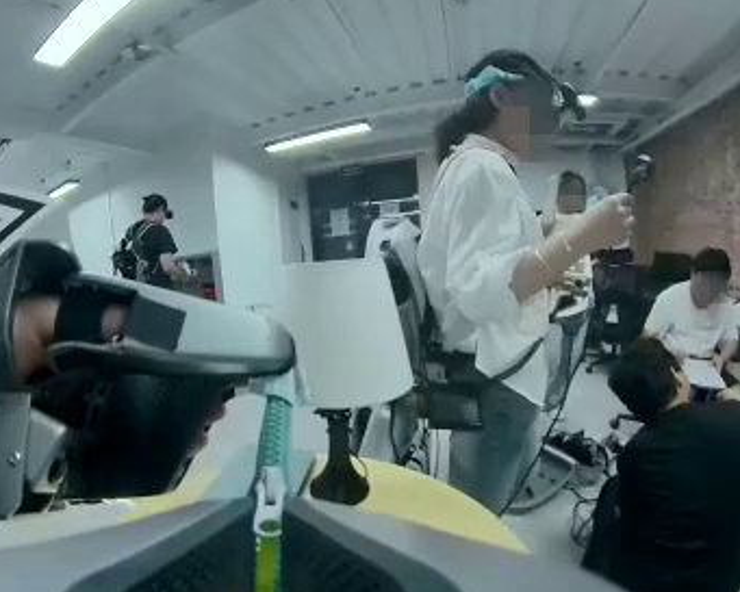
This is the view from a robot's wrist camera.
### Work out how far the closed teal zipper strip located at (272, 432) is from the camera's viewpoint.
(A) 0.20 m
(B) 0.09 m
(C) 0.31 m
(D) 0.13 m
D

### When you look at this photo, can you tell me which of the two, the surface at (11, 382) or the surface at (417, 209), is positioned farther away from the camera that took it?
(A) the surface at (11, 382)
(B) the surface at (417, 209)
B

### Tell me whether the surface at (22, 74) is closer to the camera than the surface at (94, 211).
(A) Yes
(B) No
A

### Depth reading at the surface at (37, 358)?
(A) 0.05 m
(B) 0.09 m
B

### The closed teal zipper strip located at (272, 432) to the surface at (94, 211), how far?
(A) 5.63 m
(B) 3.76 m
A

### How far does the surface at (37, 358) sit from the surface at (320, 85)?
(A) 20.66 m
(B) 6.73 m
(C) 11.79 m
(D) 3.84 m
D

